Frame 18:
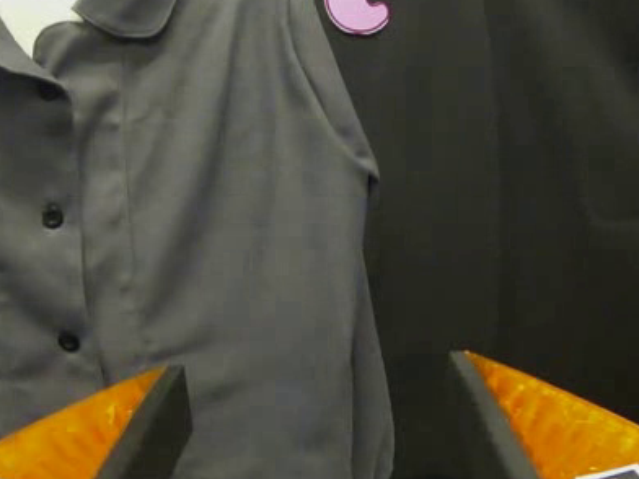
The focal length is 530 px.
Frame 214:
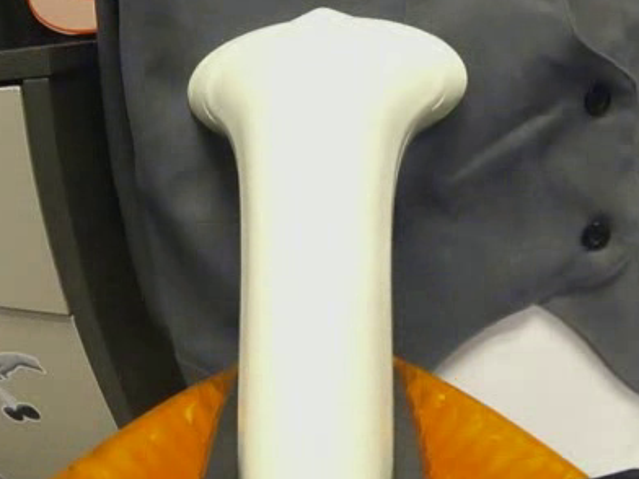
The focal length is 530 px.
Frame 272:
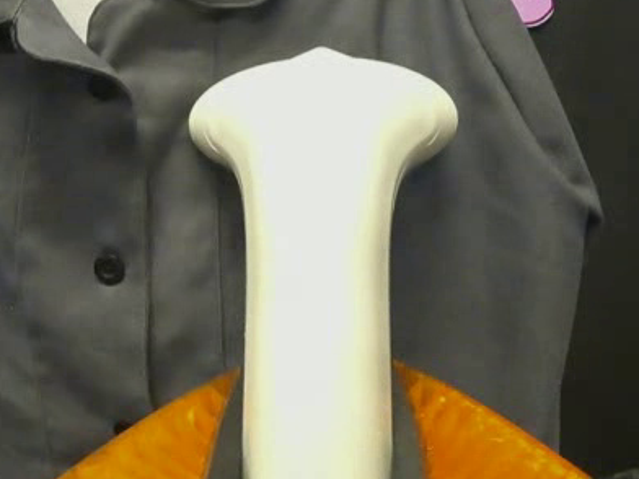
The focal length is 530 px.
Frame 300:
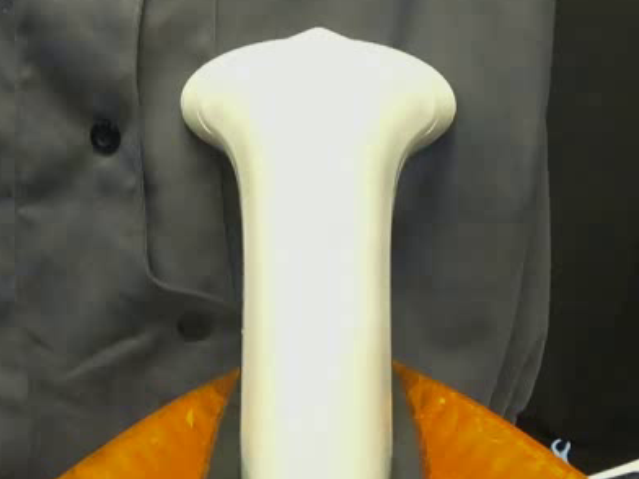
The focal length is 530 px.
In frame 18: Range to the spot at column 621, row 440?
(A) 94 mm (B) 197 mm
(A)
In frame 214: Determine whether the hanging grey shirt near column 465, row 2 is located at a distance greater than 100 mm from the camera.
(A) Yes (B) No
(A)
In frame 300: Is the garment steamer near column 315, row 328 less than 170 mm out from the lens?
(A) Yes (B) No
(A)
